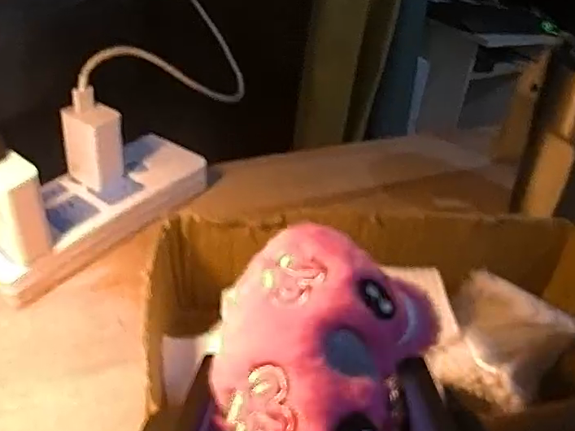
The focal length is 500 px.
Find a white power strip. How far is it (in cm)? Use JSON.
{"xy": [161, 174], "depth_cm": 36.6}
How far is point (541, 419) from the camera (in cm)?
19.8
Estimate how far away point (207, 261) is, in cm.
27.3
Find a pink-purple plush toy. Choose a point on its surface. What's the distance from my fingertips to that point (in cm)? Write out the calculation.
Where the fingertips would meet: pixel (307, 376), depth ~ 13.1 cm
Pink-purple plush toy: pixel (315, 332), depth ~ 10.3 cm
Forward = object depth - fingertip depth = 10.3 - 13.1 = -2.8 cm
Right of the fingertips ~ 0.2 cm
Down from the fingertips ~ -1.7 cm
Straight-line distance = sqrt(forward**2 + right**2 + down**2) = sqrt((-2.8)**2 + 0.2**2 + (-1.7)**2) = 3.3 cm
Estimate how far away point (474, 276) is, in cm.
28.1
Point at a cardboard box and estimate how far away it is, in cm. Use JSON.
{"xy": [550, 259], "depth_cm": 31.2}
